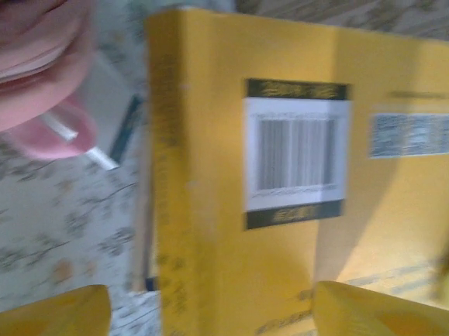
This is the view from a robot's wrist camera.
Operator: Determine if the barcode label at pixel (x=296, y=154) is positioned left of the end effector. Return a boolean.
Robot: False
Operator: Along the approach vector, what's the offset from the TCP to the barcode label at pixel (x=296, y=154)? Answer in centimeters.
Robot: About 1.1cm, forward only.
